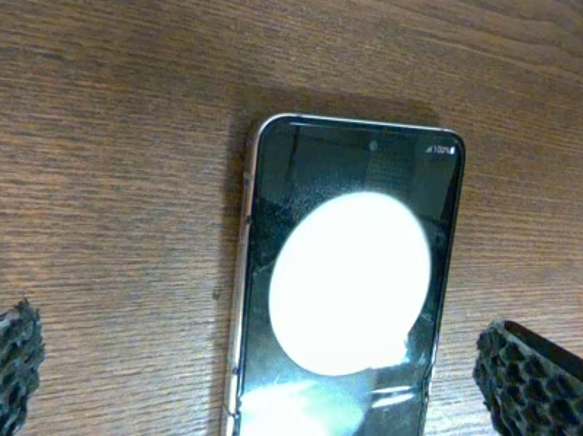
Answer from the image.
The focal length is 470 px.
Query: Along the approach axis only, how far from the fingertips to the phone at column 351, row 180 (mm)?
Result: 47mm.
Query: To grab the phone, do I steer left or right?
Result: Right.
Query: Find the gripper-frame vertical offset from the pointing axis to the phone. [mm]
Result: 13mm up.
